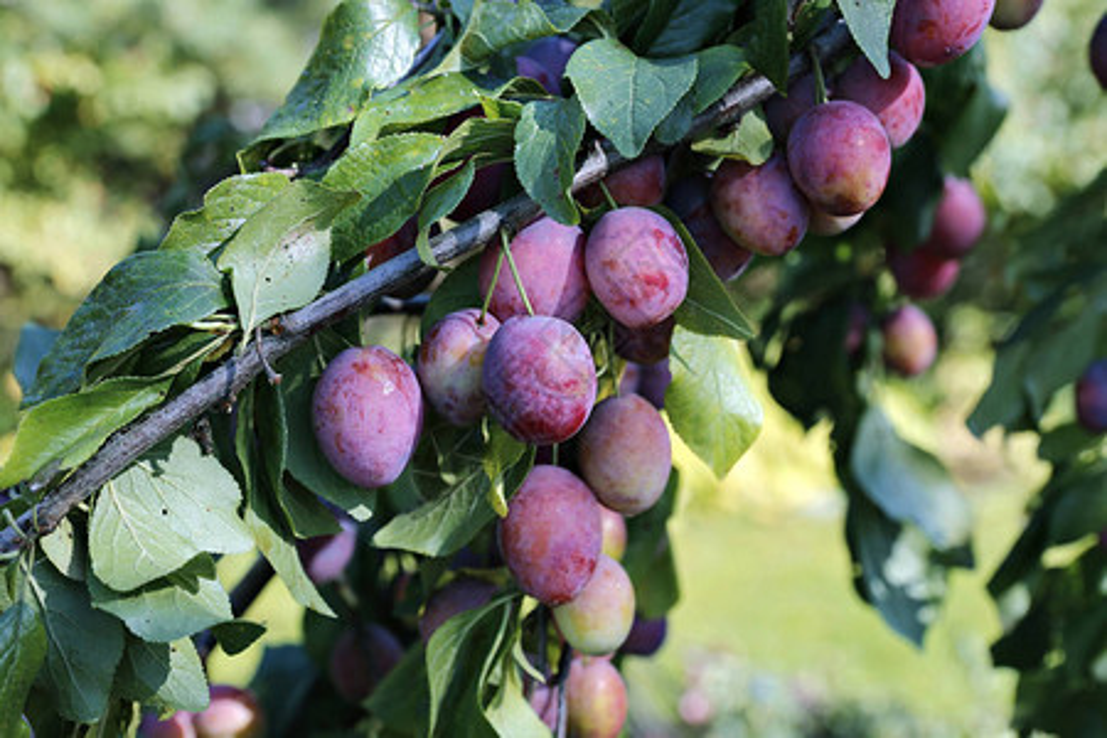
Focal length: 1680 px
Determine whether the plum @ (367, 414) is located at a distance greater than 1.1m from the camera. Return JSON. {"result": false}
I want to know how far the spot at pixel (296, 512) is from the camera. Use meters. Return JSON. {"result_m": 0.559}
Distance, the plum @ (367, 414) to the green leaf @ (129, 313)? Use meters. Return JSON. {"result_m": 0.079}
